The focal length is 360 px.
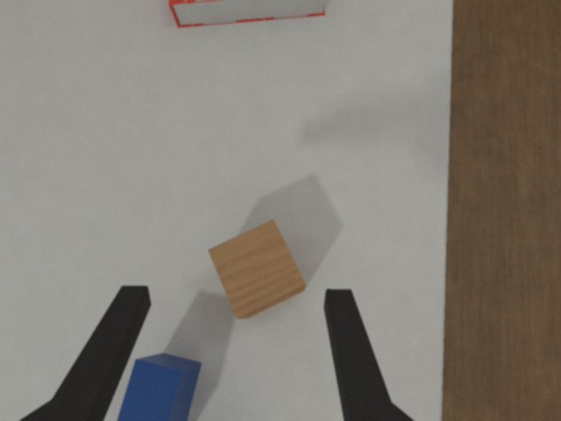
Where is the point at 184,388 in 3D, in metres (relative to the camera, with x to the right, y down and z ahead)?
(-0.053, 0.098, 0.197)

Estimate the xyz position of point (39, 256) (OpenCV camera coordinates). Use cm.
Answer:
(-16.9, 3.2, 25.0)

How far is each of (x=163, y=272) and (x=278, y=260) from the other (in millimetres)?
90

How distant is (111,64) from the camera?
296mm

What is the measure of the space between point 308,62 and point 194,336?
22.1cm

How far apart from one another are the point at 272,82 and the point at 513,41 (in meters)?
1.241

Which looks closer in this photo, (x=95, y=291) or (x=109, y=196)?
(x=95, y=291)

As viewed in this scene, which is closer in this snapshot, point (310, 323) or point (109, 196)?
point (310, 323)

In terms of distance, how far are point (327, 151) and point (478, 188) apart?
92.6 cm

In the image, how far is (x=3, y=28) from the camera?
313 mm

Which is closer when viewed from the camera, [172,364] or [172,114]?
[172,364]

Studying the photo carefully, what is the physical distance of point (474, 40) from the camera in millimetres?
1171

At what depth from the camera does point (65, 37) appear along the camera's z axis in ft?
1.006

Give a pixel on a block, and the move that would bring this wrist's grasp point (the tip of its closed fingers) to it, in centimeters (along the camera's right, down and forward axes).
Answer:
(159,388), offset (-4.6, 6.0, 5.1)

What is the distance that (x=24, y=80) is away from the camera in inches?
11.64

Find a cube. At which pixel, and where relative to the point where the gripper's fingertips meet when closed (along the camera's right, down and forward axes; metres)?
(257, 270), offset (0.003, 0.001, 0.065)

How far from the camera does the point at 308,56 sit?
289mm

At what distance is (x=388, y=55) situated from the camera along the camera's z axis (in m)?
0.285

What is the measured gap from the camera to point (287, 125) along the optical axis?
0.889 feet
